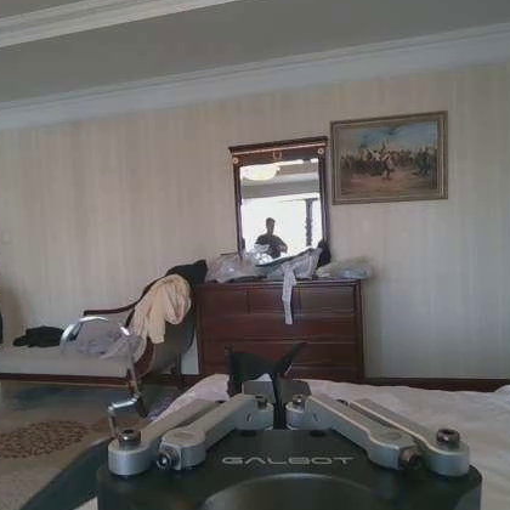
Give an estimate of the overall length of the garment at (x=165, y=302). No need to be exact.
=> Approx. 48 centimeters.
